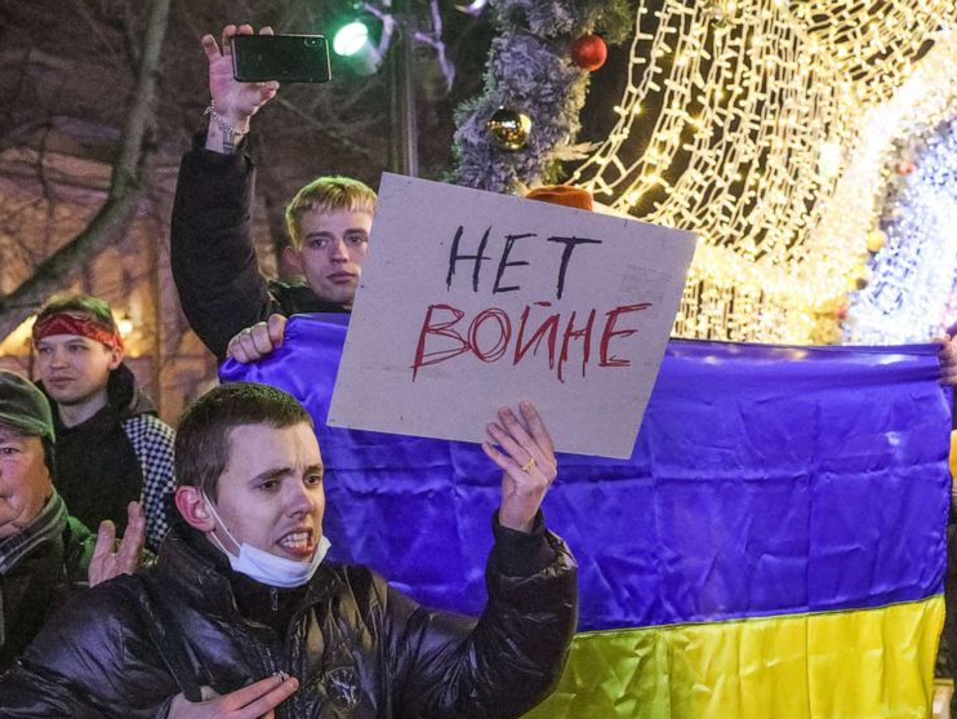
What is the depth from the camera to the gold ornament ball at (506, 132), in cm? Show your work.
Edge pixels: (509, 108), (509, 152)
Actual size across the view ≈ 14.4 cm
Size in the image = 152 - 108 = 44 px
Focal length ≈ 1220 px
Depth = focal length × actual size / size in the image = 1220 × 14.4 / 44 = 399.3 cm
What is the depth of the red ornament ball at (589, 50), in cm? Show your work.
Edge pixels: (589, 34), (589, 72)
Actual size across the view ≈ 12.6 cm
Size in the image = 72 - 34 = 38 px
Depth = focal length × actual size / size in the image = 1220 × 12.6 / 38 = 404.5 cm
